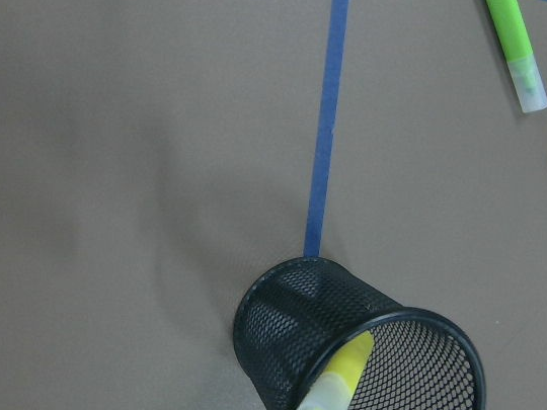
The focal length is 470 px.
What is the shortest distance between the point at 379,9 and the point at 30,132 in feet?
0.63

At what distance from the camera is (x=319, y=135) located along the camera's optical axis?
261 millimetres

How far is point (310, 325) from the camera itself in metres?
0.20

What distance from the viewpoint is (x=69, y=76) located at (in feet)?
0.72

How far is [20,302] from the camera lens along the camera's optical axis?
0.746 feet

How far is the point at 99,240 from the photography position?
234mm

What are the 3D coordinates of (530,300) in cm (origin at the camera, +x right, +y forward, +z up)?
(18.0, 32.7, -6.7)

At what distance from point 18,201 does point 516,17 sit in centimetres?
29.1

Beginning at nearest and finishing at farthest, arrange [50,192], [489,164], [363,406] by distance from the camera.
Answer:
[50,192] → [363,406] → [489,164]

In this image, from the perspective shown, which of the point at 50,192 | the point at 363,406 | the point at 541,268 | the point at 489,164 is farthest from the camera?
the point at 541,268

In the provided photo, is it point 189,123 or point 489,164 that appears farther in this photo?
point 489,164

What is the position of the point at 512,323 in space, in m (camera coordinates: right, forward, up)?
(0.165, 0.324, -0.082)

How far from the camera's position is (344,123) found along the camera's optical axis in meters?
0.27

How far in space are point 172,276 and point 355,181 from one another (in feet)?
0.38

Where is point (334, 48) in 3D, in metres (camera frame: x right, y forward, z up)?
(0.034, 0.256, 0.087)

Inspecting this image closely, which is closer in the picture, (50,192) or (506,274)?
(50,192)

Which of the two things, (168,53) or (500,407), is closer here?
(168,53)

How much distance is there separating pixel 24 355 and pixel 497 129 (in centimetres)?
29.9

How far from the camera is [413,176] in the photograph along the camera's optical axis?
0.28 metres

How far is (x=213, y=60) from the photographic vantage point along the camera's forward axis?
0.24 m

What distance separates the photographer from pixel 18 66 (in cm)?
21.3

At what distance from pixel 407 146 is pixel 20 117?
20.6 cm

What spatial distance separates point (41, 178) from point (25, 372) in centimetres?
9.5
